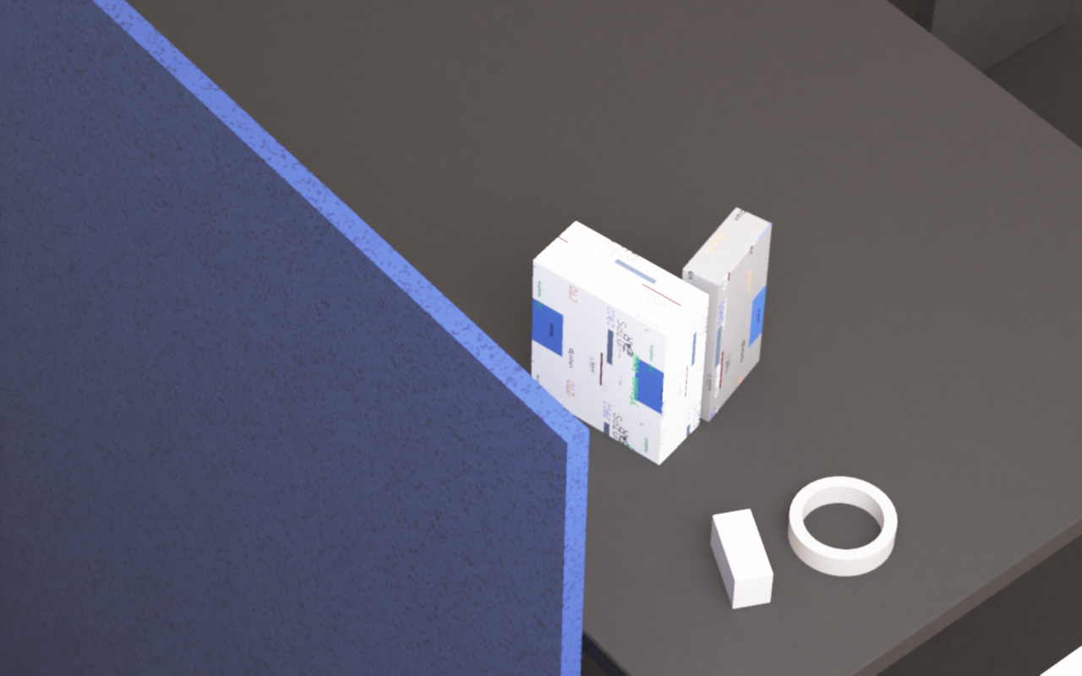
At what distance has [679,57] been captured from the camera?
3.44m

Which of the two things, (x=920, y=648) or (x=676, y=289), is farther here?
(x=920, y=648)

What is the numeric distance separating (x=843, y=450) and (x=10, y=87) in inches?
33.24

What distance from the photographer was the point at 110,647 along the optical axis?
11.191 ft

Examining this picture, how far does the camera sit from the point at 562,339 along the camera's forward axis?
3029 mm

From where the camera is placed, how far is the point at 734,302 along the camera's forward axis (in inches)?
118.49

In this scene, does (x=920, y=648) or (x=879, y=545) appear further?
(x=920, y=648)

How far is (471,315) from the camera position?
125.19 inches

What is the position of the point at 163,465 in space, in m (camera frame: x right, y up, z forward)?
(-0.349, -0.118, 3.012)

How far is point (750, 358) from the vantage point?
122.73 inches

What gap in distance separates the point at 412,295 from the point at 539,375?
2.274ft

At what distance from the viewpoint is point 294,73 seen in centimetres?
341.2

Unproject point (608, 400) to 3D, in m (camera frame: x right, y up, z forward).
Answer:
(0.063, -0.059, 3.042)

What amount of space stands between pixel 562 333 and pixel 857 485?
307 millimetres

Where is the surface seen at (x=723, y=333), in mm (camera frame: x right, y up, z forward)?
(169, 4, 3017)

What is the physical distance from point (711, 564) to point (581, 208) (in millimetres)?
472

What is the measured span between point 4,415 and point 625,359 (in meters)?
0.72

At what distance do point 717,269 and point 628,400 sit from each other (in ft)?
0.51

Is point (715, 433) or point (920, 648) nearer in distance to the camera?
point (715, 433)

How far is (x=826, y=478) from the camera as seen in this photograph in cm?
301.2

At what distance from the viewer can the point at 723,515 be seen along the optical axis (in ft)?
9.71
